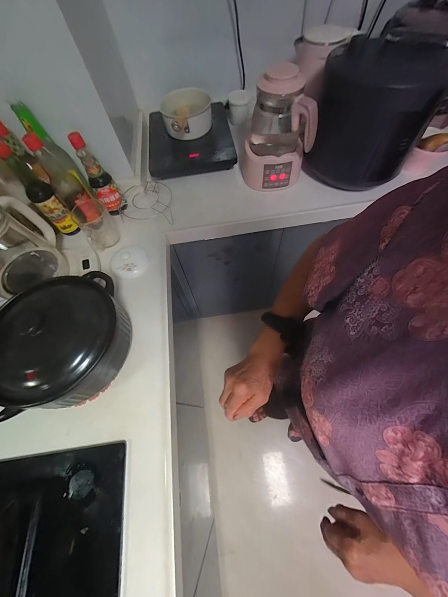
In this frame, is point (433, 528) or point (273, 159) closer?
point (433, 528)

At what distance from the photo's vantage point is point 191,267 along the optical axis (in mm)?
880

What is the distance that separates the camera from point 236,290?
1100 mm

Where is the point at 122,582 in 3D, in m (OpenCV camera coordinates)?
(-0.154, 0.431, 0.350)

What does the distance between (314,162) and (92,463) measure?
2.943 feet

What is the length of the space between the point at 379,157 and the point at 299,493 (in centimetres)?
127.0

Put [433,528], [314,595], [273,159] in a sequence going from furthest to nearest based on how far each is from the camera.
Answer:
[314,595] > [273,159] > [433,528]

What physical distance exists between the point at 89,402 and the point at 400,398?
523 millimetres

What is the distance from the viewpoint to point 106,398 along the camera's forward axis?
473 millimetres

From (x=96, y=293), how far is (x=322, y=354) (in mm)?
423

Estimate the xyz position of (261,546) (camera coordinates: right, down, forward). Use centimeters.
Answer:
(15.6, 103.5, 96.0)

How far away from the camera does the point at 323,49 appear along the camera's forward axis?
0.616 metres

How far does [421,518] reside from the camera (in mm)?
184

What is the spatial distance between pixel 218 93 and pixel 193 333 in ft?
3.866

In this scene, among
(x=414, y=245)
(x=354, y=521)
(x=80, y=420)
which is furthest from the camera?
(x=80, y=420)

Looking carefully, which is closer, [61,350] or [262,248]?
[61,350]

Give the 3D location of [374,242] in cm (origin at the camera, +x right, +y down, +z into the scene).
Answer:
(12.2, -4.5, 18.7)

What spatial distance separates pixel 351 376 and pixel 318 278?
13.0cm

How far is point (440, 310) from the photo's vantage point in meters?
0.145

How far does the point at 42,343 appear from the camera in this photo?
0.408 meters

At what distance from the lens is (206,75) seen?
1040mm

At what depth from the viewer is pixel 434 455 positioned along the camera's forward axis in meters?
0.161

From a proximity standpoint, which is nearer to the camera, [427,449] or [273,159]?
[427,449]
